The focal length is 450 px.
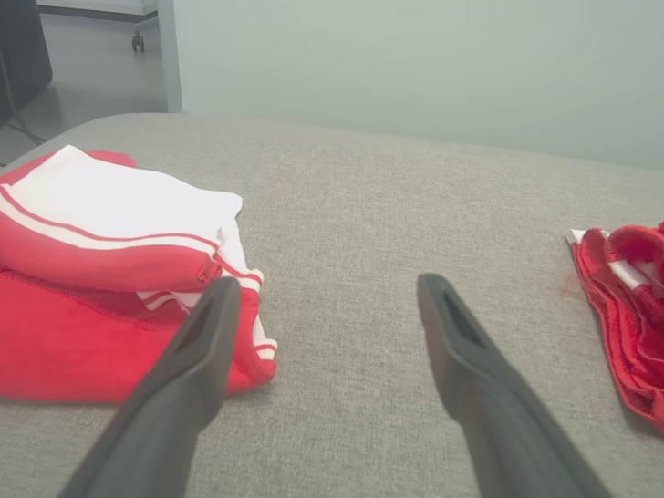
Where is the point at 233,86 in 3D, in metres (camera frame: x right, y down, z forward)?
(-0.171, -0.280, 0.769)

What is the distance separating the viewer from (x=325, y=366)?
0.713 feet

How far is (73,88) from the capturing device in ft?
5.039

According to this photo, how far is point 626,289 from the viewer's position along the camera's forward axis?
0.247 m

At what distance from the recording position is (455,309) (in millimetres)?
91

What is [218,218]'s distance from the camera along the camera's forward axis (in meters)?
0.275

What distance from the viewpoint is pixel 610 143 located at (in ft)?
2.410

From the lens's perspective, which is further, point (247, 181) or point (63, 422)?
point (247, 181)

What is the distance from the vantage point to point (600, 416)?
8.18 inches

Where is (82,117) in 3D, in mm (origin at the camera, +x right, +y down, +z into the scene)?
(-764, -403, 1359)

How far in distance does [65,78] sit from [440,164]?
168.3cm

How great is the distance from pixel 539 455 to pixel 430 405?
15.2cm

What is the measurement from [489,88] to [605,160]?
240 millimetres

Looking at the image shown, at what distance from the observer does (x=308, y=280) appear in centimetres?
26.1

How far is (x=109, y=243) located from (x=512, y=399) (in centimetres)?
20.5

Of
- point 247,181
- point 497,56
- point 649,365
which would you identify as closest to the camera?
point 649,365

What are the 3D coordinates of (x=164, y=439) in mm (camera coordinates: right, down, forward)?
(-25, 28, 67)

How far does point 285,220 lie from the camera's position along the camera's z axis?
30.8 cm

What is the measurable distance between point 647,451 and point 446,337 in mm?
179

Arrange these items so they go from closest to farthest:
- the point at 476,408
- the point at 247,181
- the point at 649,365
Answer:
the point at 476,408, the point at 649,365, the point at 247,181

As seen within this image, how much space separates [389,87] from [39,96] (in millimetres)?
1305

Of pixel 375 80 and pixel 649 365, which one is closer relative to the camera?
pixel 649 365

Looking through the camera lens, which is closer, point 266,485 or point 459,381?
point 459,381
